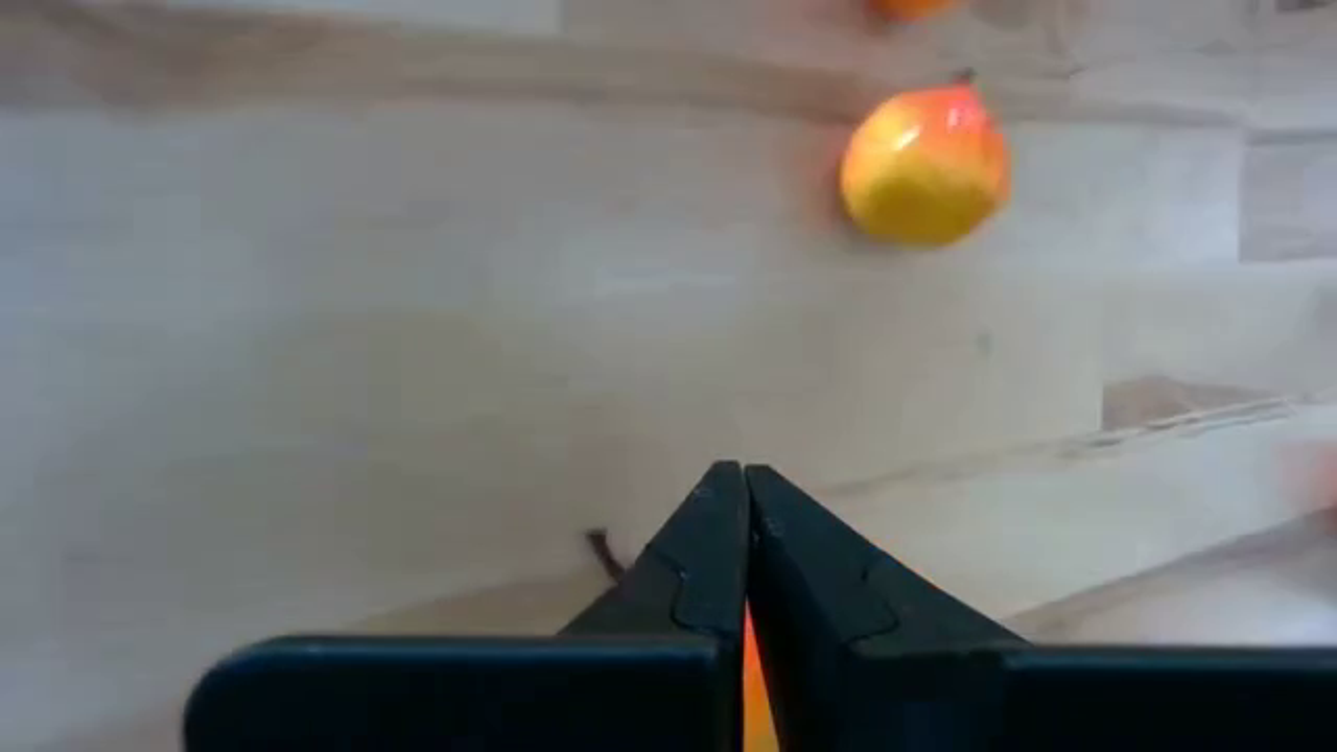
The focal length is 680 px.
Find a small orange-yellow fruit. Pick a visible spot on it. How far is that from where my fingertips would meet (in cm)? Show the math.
Where the fingertips would meet: pixel (735, 499), depth ≈ 11.0 cm
Small orange-yellow fruit: pixel (926, 168), depth ≈ 12.0 cm
Ahead = object depth − fingertip depth = 12.0 − 11.0 = 1.0 cm
Right of the fingertips ≈ 3.5 cm
Down from the fingertips ≈ -5.7 cm
Straight-line distance = √(ahead² + right² + down²) = √(1.0² + 3.5² + (-5.7)²) = 6.8 cm
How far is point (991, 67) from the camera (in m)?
0.155
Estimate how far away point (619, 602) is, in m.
0.062
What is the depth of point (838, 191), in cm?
14.0
